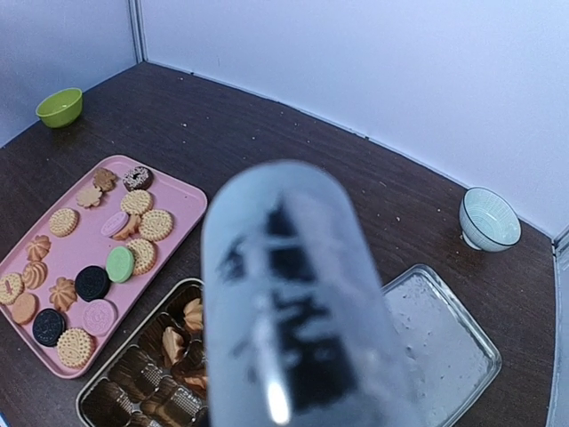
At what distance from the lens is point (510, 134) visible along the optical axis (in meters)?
0.416

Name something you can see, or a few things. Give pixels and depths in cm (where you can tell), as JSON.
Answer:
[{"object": "clear lid", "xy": [444, 338]}, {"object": "pale bowl", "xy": [489, 219], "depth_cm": 41.4}]

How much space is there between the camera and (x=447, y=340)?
1.026 feet

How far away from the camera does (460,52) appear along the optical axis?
15.18 inches

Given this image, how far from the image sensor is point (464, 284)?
0.367 m

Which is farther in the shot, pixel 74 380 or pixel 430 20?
pixel 430 20

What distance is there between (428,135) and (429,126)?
0.061 ft

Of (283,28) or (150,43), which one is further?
(150,43)

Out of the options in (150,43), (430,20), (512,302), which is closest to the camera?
(512,302)

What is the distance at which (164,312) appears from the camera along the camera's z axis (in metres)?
0.259

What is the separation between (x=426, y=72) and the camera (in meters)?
0.439

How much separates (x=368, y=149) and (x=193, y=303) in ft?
1.352

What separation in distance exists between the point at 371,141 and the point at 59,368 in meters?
0.604

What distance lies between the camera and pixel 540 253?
41.7 cm

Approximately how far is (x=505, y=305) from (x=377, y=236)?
22.7 centimetres

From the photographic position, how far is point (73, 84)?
608 mm

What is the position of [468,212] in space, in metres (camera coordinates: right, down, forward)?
(0.275, 0.001, 0.408)

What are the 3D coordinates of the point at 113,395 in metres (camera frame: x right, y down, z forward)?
(-0.165, 0.173, 0.214)
